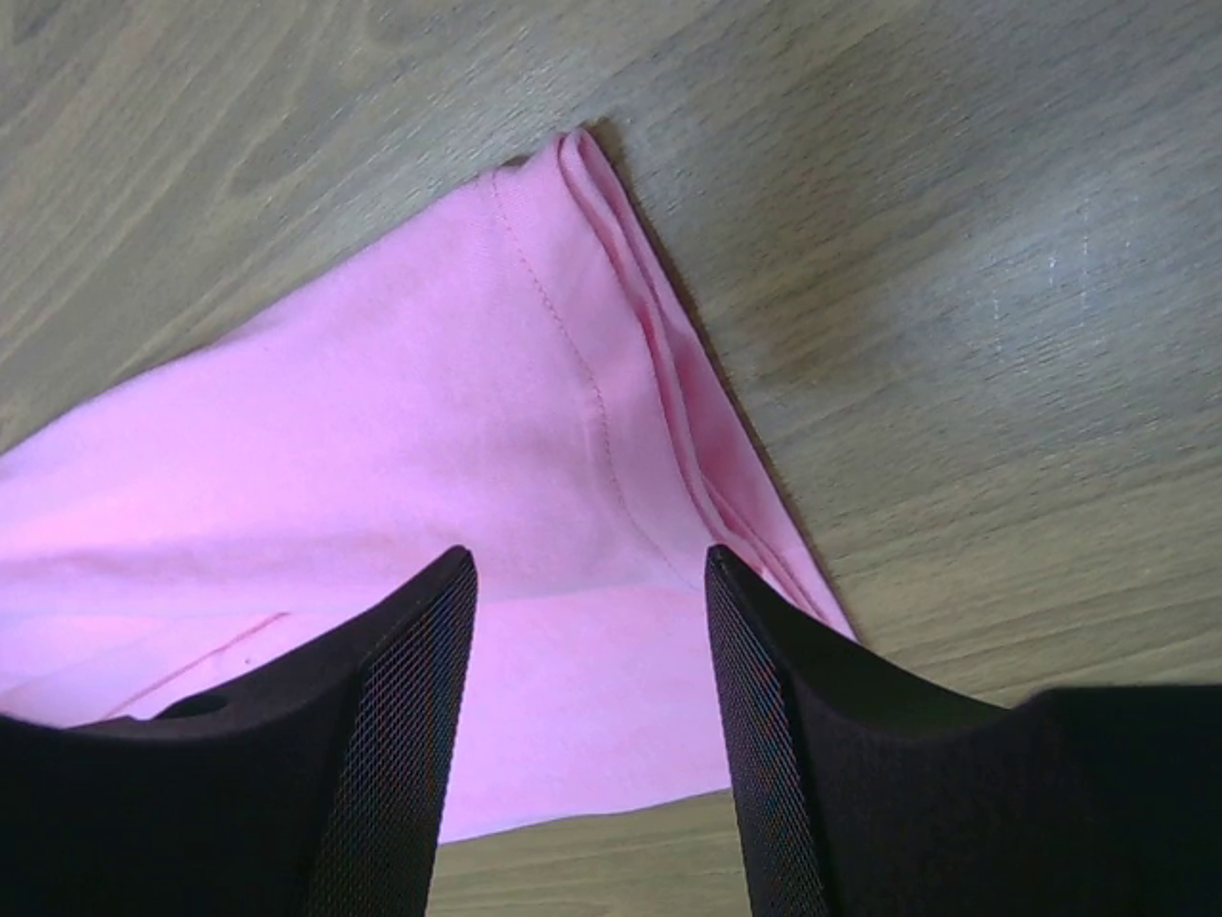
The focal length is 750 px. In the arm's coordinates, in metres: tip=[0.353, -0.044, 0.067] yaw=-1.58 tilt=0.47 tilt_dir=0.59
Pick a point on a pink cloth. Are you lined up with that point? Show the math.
Pink cloth: pixel (493, 386)
Spot straight below the gripper: (637, 466)
Offset right in the image ≈ -0.041 m
Offset up in the image ≈ 0.013 m
Image right, in the arm's axes = (cos(yaw), sin(yaw)) = (cos(-1.58), sin(-1.58)) = (-0.009, -1.000)
Image up, in the arm's axes = (-sin(yaw), cos(yaw)) = (1.000, -0.009)
Move = offset right * image right + offset up * image up = -0.041 * (-0.009, -1.000) + 0.013 * (1.000, -0.009) = (0.013, 0.041) m
Target = tip + move = (0.353, -0.044) + (0.013, 0.041) = (0.366, -0.003) m
Distance to move = sqrt(0.013^2 + 0.041^2) = 0.043 m
Lined up (within 0.02 m)? 0.043 >= 0.02, so no
